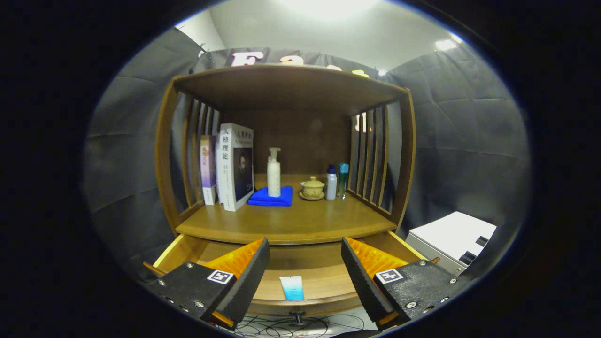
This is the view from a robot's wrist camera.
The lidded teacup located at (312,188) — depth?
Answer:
Around 50.0 cm.
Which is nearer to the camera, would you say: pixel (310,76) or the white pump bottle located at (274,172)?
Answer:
Pixel (310,76).
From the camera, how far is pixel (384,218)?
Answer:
Around 35.9 cm.
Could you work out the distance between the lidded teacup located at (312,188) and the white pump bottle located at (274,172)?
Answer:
Around 13.8 cm.
